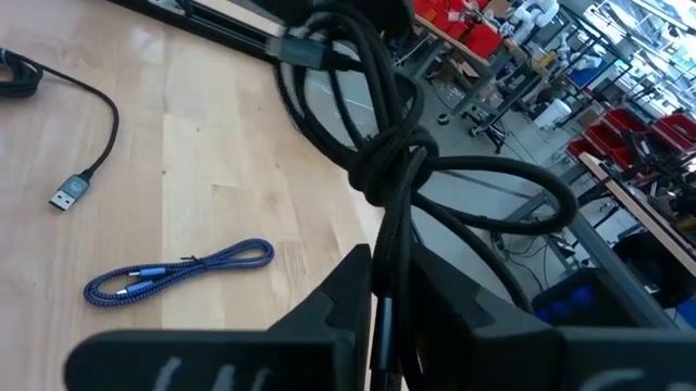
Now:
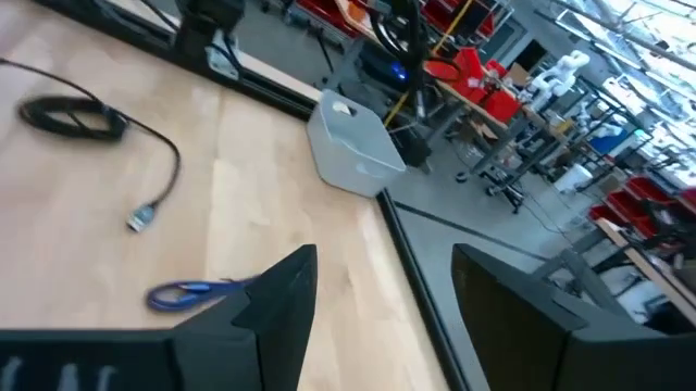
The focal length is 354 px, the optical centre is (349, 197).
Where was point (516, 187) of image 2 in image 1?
[497, 126]
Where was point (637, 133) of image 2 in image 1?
[617, 63]
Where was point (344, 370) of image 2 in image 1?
hidden
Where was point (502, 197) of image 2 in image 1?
[484, 137]
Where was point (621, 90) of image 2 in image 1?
[602, 18]
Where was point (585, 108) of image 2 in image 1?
[566, 39]
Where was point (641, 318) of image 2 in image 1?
[611, 246]
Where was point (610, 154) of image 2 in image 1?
[589, 87]
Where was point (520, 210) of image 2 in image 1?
[502, 149]
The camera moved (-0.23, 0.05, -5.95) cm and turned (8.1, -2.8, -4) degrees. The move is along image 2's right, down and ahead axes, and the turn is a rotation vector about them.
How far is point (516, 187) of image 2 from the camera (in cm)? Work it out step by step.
In image 1: (497, 126)
Lens distortion: small
Corrected for the turn = (497, 126) rotated by (-8.1, 2.8, 4) degrees = (518, 187)
Shift in x = 518 - 516 = 2 px, too small to triangulate
Depth by eye ≈ 428.4 cm
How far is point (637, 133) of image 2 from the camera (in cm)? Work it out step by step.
In image 1: (617, 63)
Lens distortion: small
Corrected for the turn = (617, 63) rotated by (-8.1, 2.8, 4) degrees = (641, 133)
Shift in x = 641 - 637 = 4 px, too small to triangulate
Depth by eye ≈ 443.6 cm
